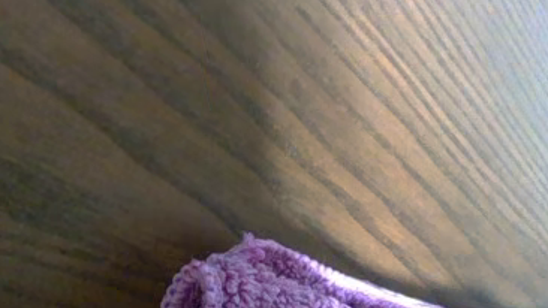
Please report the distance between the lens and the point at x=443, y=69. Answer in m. I'd estimate 0.197 m.
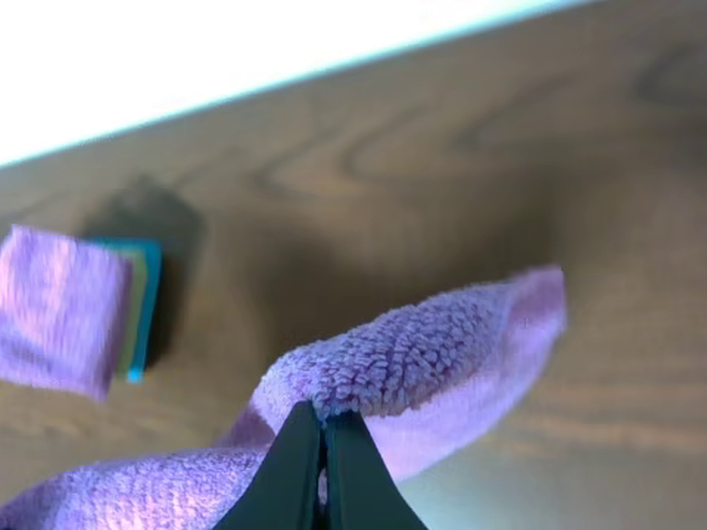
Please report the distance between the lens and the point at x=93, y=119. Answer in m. I'd estimate 0.589 m.
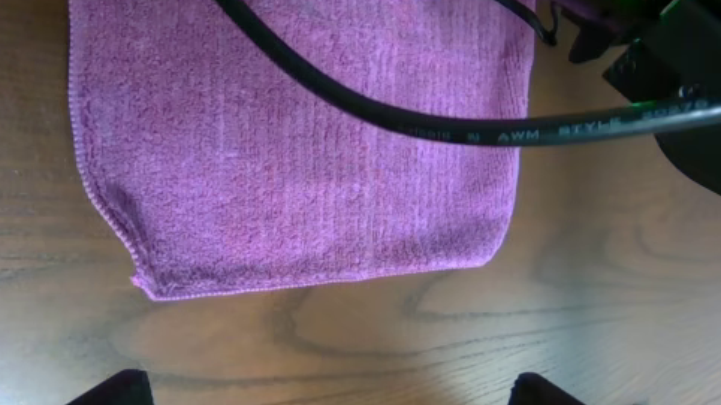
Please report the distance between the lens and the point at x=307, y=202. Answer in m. I'd estimate 0.274 m.
